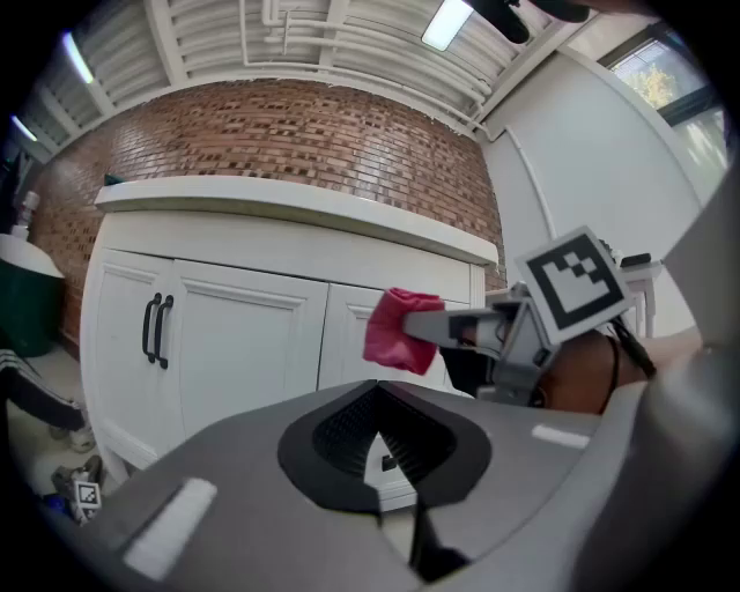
Q1. Can the camera see the cabinet right now? Reply YES or NO.
A1. YES

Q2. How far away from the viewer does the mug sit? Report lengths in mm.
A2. I don't see the mug anywhere in the frame.

Q3. what's the real distance the cloth located at (399, 332) to the point at (467, 227)
Report lengths in mm.
A3. Straight line: 1139 millimetres.

Q4. From the viewpoint of this shot, is the point at (263, 391) under 400 millimetres away? Reply YES or NO.
A4. YES

Q5. Check whether the distance from the camera to the point at (212, 357) is below 120 millimetres. Reply YES or NO.
A5. NO

